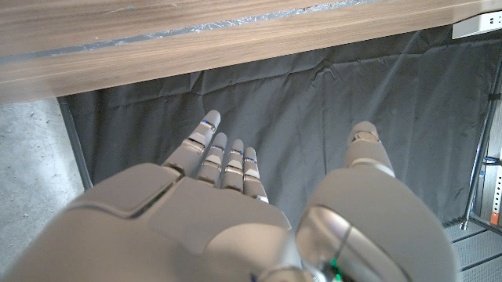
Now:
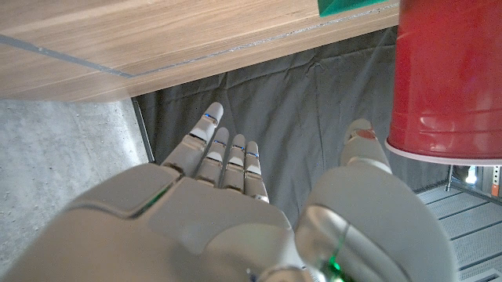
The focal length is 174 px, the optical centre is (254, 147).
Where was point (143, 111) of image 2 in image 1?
[77, 119]
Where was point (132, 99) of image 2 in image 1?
[60, 99]
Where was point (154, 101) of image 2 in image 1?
[92, 105]
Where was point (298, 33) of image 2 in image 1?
[315, 13]
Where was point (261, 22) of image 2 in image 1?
out of view
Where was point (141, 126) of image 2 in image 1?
[73, 139]
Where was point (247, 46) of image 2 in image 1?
[226, 27]
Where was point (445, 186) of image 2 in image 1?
[461, 224]
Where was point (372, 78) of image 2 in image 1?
[393, 94]
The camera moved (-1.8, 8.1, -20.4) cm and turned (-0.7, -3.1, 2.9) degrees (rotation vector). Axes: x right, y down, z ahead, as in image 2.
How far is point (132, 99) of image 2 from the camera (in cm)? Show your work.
Same point in image 1: (60, 99)
Lens distortion: small
Without the rotation = (60, 99) rotated by (0.7, 3.1, -2.9) degrees = (77, 109)
Disparity in x = 77 - 132 = -55 px
Pixels from centre = 77 - 254 = -177 px
Depth = (focal length × move right - pixels from centre × move ahead) / disparity = (174 × (-1.8) - (-177) × (-20.4)) / (-55) = (-313.2 - 3610.8) / (-55) = -3924 / (-55) = 71.3 cm
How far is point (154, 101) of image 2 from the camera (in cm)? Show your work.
Same point in image 1: (92, 105)
Lens distortion: small
Without the rotation = (92, 105) rotated by (0.7, 3.1, -2.9) degrees = (107, 112)
Disparity in x = 107 - 154 = -47 px
Pixels from centre = 107 - 254 = -147 px
Depth = (focal length × move right - pixels from centre × move ahead) / disparity = (174 × (-1.8) - (-147) × (-20.4)) / (-47) = (-313.2 - 2998.8) / (-47) = -3312 / (-47) = 70.5 cm
